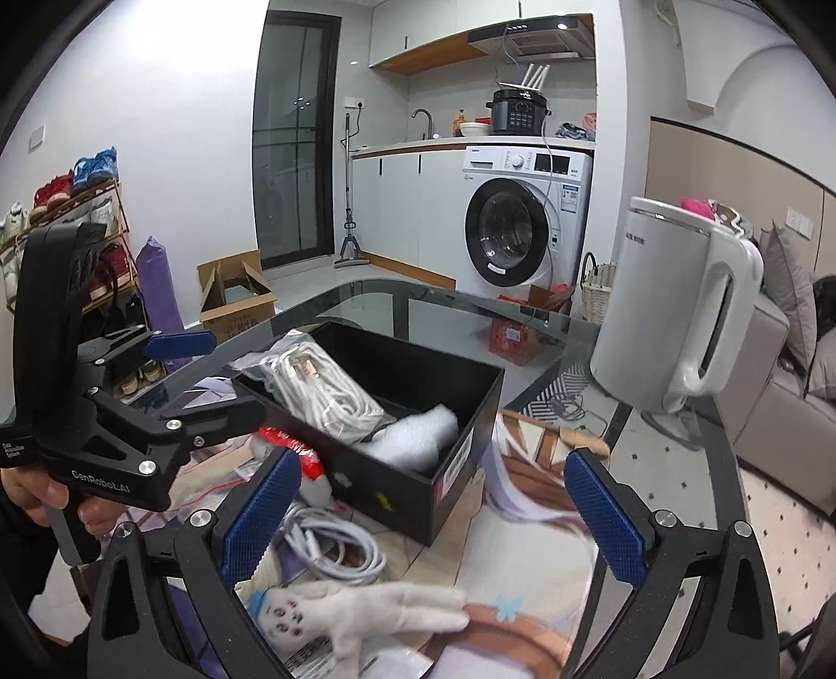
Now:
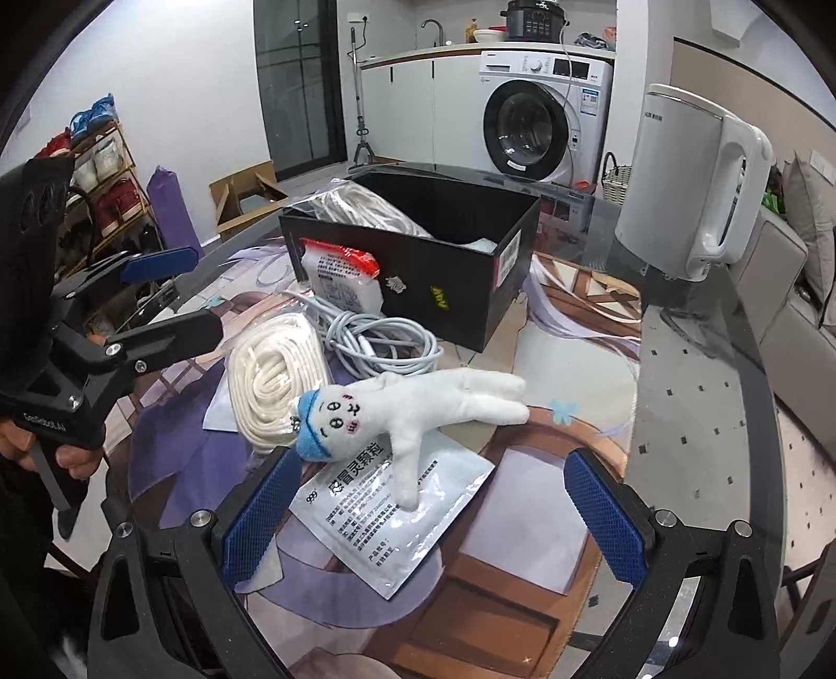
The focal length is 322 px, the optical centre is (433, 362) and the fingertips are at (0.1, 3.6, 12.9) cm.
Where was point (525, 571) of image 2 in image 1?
out of view
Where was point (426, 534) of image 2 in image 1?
out of view
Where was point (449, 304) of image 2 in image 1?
[394, 508]
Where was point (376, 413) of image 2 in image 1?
[319, 621]
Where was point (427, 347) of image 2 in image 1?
[368, 558]
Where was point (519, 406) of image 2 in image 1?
[457, 617]
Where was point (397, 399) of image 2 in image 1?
[338, 611]
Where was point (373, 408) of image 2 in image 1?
[315, 616]
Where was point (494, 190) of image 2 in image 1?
[454, 361]
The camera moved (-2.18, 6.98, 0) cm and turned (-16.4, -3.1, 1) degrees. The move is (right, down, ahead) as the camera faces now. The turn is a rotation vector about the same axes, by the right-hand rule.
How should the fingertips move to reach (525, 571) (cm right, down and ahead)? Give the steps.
Match in image 1: out of view, so can't triangulate
Estimated depth ~ 12.1 cm
Right of the camera ~ 4.3 cm
Down from the camera ~ 9.7 cm
Offset = (right, down, depth) - fingertips = (4.3, 9.7, 12.1) - (0.1, 3.6, 12.9) = (4.2, 6.1, -0.8) cm
Would closing now pinch that exact spot? no
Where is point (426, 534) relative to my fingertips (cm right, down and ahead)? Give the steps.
Match in image 1: out of view, so can't triangulate
Estimated depth ~ 13.3 cm
Right of the camera ~ -0.3 cm
Down from the camera ~ 7.9 cm
Offset = (right, down, depth) - fingertips = (-0.3, 7.9, 13.3) - (0.1, 3.6, 12.9) = (-0.4, 4.3, 0.4) cm
Would closing now pinch that exact spot? no
